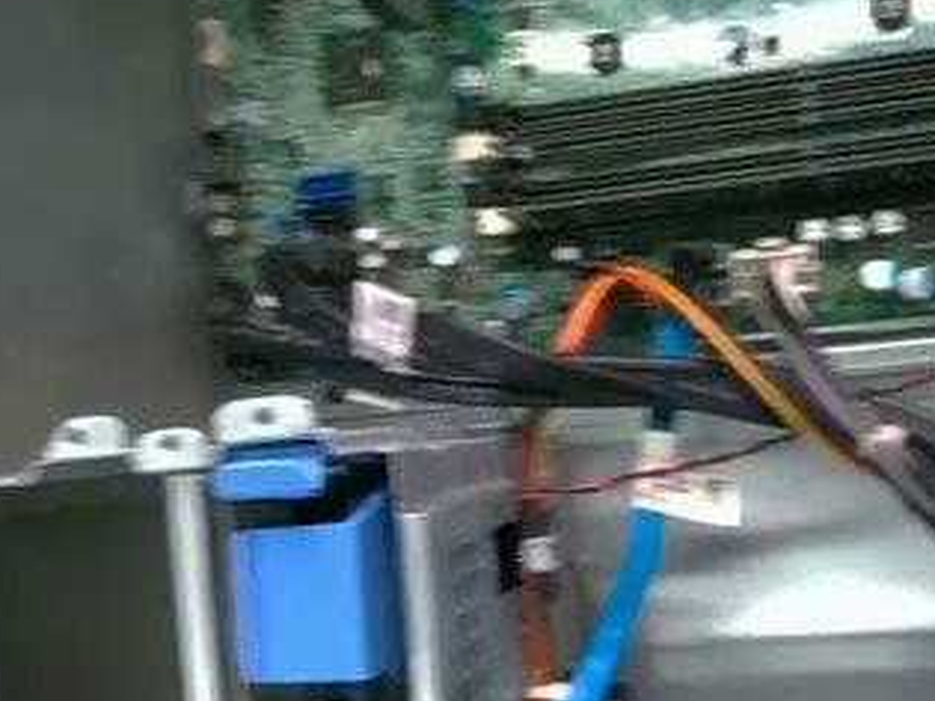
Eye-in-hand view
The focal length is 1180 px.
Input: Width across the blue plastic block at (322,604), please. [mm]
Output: 27 mm
